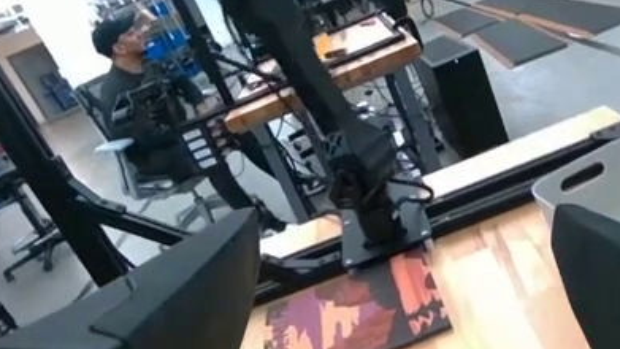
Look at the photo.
In this image, the depth of the spot at (560, 10) is roughly 4.144 m.
From where the picture was taken, the person @ (133, 94) is about 1.977 m away.
Of the spot at (409, 272) and the spot at (530, 100), the camera is closer to the spot at (409, 272).
Given the spot at (168, 232) and the spot at (138, 286), the farther one from the lens is the spot at (168, 232).
A straight line from the person @ (133, 94) to the spot at (609, 284) would be 2.045 m long.
From where the picture was taken, the spot at (587, 251) is about 0.088 m away.
